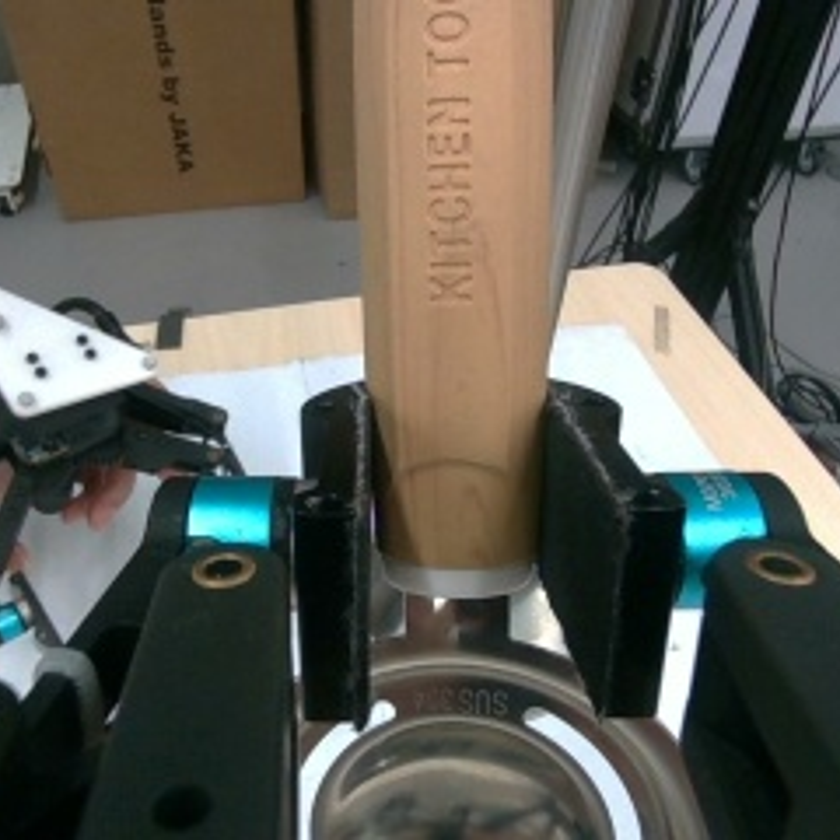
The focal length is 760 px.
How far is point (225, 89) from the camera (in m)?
1.78
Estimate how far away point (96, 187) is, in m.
1.88
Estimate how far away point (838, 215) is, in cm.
197.1
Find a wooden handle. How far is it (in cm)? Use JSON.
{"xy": [453, 64], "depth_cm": 9.2}
